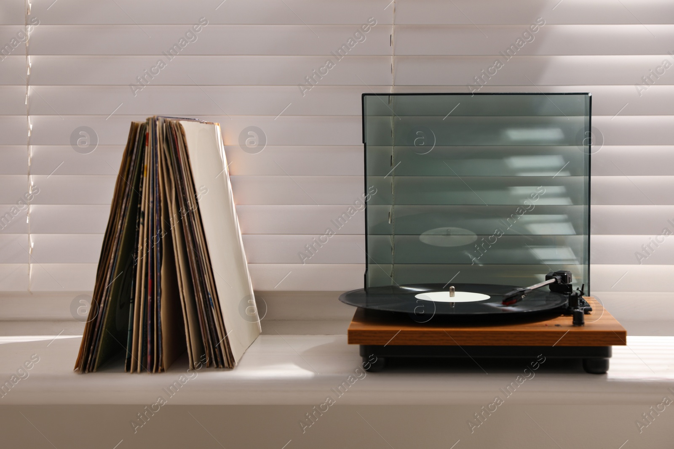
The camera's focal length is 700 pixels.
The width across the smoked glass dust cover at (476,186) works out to 33.8cm.
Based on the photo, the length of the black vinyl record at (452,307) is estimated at 29.3cm.
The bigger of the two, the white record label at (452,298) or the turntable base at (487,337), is the turntable base.
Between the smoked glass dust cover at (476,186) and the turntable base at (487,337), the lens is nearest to the turntable base.
